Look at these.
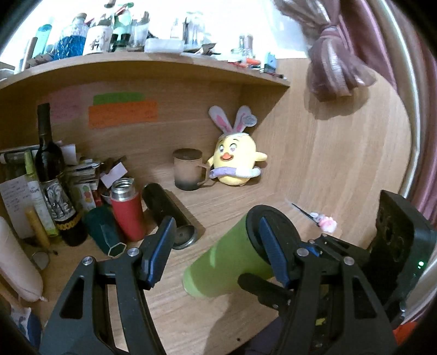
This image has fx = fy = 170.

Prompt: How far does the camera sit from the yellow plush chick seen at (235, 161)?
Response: Measured from the camera, the yellow plush chick seen at (235, 161) is 51.4 cm away.

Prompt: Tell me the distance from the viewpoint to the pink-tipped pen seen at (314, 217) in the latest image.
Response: Looking through the camera, the pink-tipped pen seen at (314, 217) in the latest image is about 42.1 cm away.

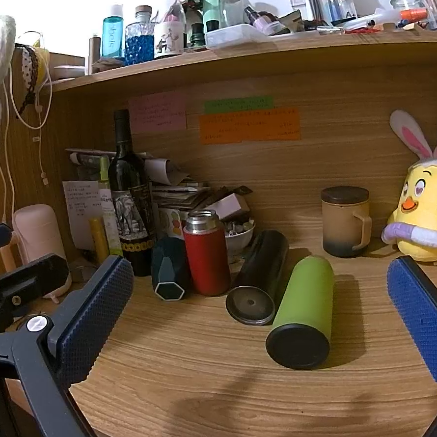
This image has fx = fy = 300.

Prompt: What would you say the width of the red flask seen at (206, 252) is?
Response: A gripper closing on the red flask seen at (206, 252) needs an opening of about 6.0 cm.

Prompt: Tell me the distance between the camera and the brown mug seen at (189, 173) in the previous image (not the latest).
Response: The brown mug seen at (189, 173) in the previous image (not the latest) has a depth from the camera of 49.4 cm.

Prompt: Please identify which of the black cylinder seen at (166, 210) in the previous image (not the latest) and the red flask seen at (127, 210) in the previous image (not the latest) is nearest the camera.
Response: Measured from the camera, the closer of the black cylinder seen at (166, 210) in the previous image (not the latest) and the red flask seen at (127, 210) in the previous image (not the latest) is the red flask.

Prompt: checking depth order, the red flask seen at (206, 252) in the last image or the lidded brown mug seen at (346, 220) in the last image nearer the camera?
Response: When the red flask seen at (206, 252) in the last image and the lidded brown mug seen at (346, 220) in the last image are compared by distance to the camera, the closer is the red flask.

